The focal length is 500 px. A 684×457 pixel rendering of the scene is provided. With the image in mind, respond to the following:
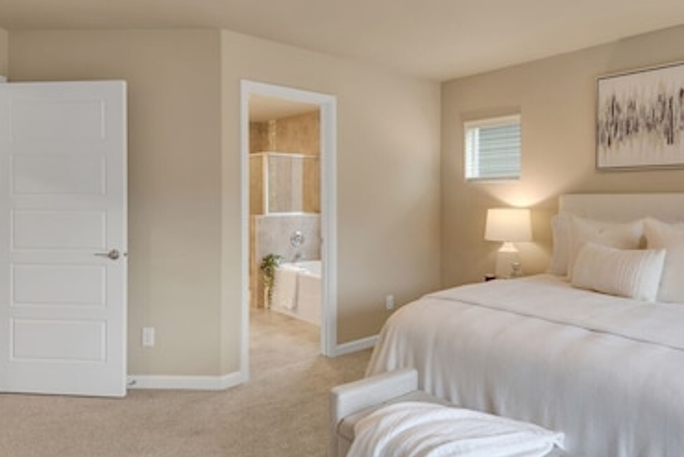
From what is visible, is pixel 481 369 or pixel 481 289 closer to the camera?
pixel 481 369

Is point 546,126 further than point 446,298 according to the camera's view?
Yes

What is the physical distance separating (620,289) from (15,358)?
3657 millimetres

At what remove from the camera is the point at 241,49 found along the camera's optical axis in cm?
345

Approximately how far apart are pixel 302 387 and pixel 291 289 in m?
2.29

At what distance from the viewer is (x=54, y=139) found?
3220 millimetres

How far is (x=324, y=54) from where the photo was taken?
3924 mm

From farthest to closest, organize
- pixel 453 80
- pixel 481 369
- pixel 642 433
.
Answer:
1. pixel 453 80
2. pixel 481 369
3. pixel 642 433

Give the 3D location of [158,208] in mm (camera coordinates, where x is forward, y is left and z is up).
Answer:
(3407, 1229, 137)

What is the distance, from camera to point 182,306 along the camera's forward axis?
135 inches

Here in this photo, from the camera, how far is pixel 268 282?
19.4 ft

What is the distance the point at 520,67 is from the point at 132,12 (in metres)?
2.96

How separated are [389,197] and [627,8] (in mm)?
2238

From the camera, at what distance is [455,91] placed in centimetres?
466

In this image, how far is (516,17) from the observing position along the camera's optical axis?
3.08 meters

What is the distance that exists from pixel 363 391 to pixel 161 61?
2.55 metres

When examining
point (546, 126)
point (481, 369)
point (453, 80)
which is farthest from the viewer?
point (453, 80)

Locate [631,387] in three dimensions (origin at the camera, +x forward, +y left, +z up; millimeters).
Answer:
(1623, -954, -523)

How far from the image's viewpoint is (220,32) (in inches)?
131

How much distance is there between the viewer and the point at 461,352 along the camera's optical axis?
2140mm

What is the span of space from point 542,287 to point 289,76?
2.31 m

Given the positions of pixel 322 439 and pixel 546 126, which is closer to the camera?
pixel 322 439

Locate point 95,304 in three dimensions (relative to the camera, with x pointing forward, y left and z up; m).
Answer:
(3.25, 1.56, -0.48)
